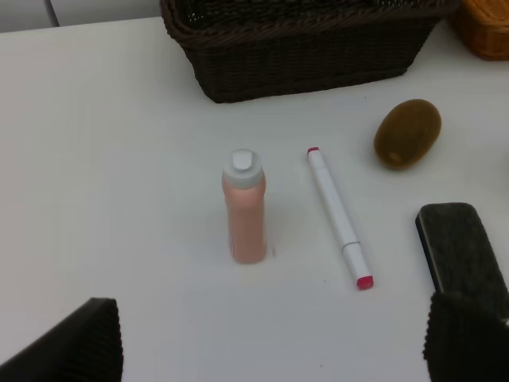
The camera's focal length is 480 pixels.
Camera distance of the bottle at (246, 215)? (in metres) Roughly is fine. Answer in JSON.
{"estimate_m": 0.37}
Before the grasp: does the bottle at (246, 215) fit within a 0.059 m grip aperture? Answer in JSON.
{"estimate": true}
